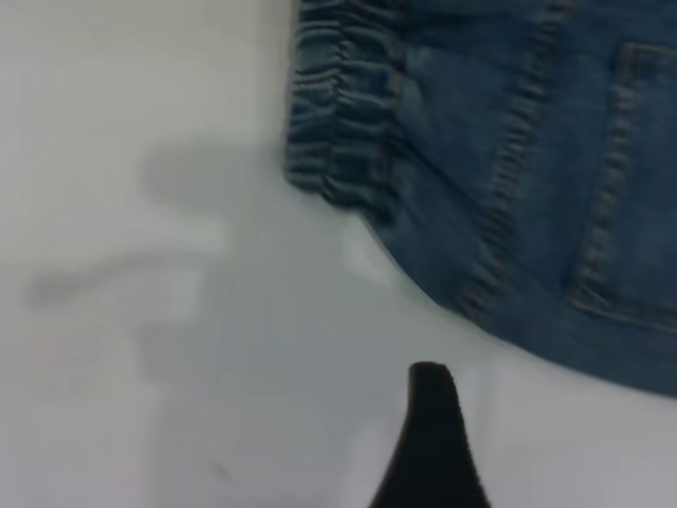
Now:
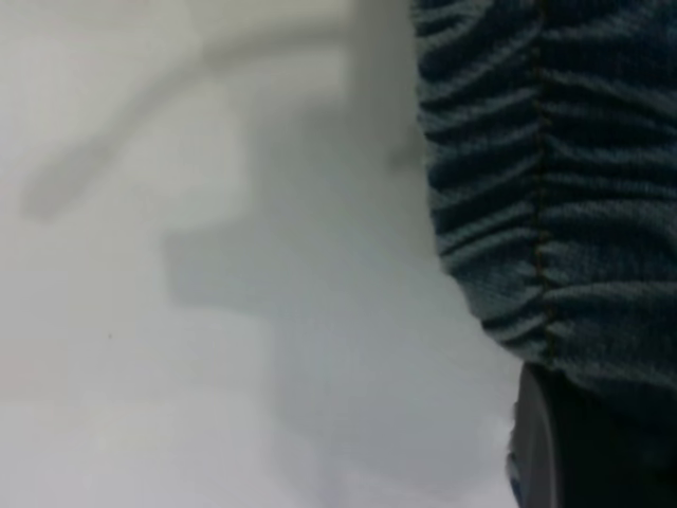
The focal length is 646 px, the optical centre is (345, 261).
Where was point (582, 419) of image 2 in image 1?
on the gripper
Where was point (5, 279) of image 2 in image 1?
[23, 116]
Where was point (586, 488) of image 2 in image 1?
on the gripper
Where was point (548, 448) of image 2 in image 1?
on the gripper
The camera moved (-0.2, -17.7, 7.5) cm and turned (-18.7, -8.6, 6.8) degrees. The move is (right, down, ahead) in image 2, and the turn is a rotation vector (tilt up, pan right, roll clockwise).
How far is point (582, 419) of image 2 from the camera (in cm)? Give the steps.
Match in image 1: it moves with the camera, so can't triangulate
Depth ≈ 10.4 cm
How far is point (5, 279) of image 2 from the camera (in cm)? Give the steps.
Match in image 1: (23, 116)
Lens distortion: small
Without the rotation = (23, 116) rotated by (18.7, 8.6, -6.8) degrees = (77, -74)
Parallax in y = -74 - 279 = -353 px
Pixels from centre = -74 - 261 = -335 px
Depth = (focal length * move down - pixels from centre * move ahead) / parallax = (646 * (-17.7) - (-335) * 7.5) / (-353) = (-11434.2 - (-2512.5)) / (-353) = -8921.7 / (-353) = 25.3 cm
